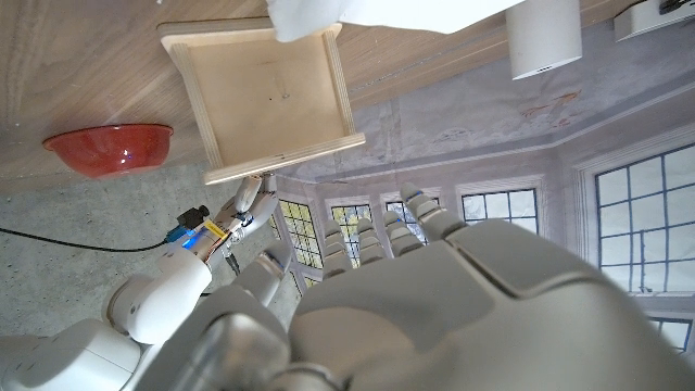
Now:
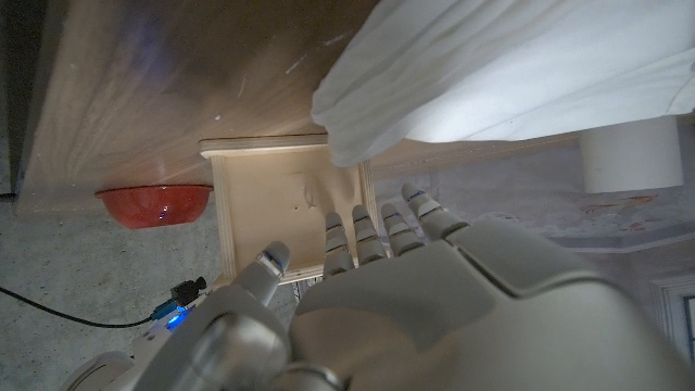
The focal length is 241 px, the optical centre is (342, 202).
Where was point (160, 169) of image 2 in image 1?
[111, 95]
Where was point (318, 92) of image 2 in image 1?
out of view
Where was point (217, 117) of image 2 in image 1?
[159, 1]
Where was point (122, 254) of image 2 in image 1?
[89, 224]
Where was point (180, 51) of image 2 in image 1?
out of view
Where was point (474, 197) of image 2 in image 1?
[431, 117]
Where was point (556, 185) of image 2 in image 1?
[501, 94]
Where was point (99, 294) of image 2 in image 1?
[75, 266]
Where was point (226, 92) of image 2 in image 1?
out of view
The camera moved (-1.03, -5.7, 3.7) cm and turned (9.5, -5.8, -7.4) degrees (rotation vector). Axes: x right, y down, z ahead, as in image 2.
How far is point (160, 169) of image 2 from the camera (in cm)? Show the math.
Match in image 1: (111, 95)
Lens distortion: small, but non-square pixels can throw off triangulation
Depth by eye ≈ 26.6 cm
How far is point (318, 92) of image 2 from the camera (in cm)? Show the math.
Match in image 1: out of view, so can't triangulate
Depth by eye ≈ 11.9 cm
